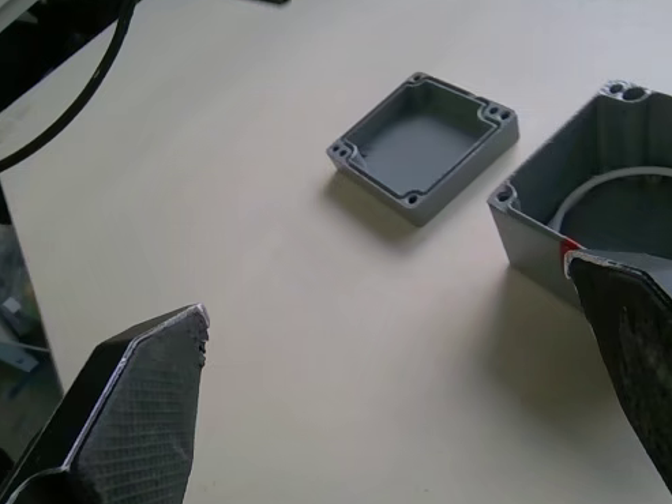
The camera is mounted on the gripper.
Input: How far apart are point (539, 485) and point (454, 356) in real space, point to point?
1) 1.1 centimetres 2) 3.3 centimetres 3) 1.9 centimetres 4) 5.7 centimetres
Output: 4)
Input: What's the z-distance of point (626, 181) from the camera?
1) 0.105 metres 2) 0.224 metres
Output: 2)
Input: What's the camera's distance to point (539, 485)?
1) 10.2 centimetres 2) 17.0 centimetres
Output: 2)
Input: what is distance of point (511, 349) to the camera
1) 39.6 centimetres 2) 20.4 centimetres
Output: 2)
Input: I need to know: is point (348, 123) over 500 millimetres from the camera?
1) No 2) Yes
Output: 1)
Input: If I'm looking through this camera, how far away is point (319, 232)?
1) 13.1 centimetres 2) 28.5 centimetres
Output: 2)
